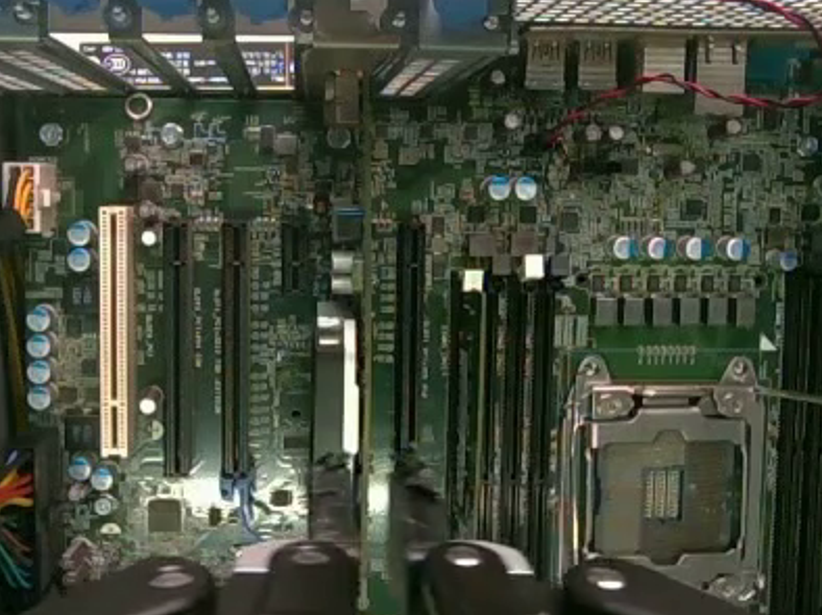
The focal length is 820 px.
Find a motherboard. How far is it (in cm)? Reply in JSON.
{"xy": [470, 284], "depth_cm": 27.6}
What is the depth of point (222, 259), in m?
0.291
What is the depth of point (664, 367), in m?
0.300
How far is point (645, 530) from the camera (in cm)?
30.1
